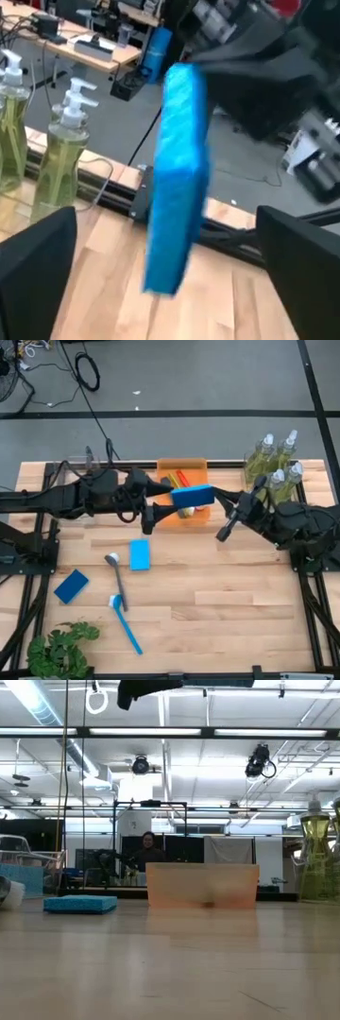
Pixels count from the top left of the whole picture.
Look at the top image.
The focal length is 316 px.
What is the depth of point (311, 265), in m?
0.08
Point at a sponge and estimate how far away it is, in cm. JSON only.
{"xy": [175, 175], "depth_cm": 9.5}
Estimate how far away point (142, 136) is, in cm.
292.7
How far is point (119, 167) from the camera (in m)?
0.78
